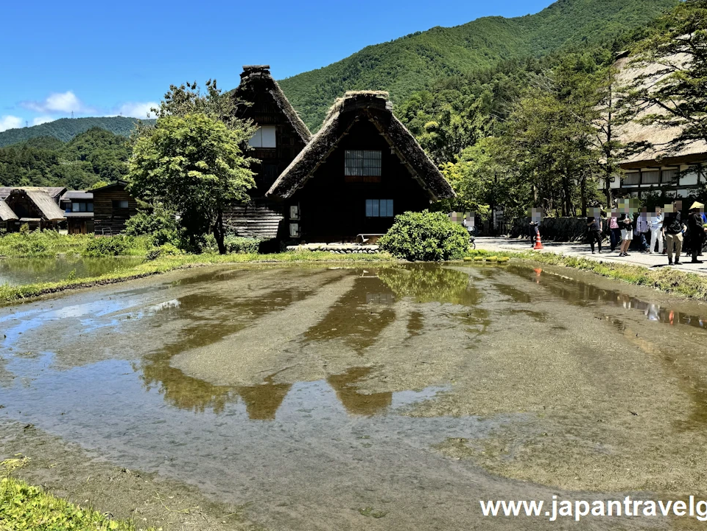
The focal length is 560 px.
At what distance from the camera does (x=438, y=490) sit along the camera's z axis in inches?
145

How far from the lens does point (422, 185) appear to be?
23699 mm

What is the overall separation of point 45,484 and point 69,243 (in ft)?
119

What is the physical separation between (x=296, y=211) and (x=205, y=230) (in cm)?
415

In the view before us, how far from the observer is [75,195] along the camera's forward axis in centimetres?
6036

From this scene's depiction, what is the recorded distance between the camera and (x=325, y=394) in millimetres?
5660

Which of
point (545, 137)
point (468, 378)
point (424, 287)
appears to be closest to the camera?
point (468, 378)

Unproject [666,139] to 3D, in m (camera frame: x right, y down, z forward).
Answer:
(14.96, -6.01, 26.38)

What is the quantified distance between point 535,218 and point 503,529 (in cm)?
2475

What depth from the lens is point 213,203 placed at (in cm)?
2307

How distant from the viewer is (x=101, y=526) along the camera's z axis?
3131 mm

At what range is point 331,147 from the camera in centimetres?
2385

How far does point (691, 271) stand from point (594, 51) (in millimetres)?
56624

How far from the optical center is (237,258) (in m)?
21.1

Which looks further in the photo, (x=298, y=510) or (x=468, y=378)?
(x=468, y=378)

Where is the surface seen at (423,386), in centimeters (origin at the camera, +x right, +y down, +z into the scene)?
(73, 125, 584)

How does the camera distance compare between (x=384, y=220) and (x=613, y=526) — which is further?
(x=384, y=220)

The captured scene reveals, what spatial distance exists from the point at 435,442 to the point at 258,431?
149 centimetres

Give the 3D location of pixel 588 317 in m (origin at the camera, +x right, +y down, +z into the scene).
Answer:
(3.91, 0.86, 9.21)

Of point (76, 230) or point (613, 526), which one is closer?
point (613, 526)

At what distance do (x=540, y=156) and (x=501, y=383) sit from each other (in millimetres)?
22948

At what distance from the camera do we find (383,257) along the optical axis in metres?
21.1

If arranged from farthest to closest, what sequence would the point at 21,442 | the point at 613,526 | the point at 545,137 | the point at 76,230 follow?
the point at 76,230
the point at 545,137
the point at 21,442
the point at 613,526
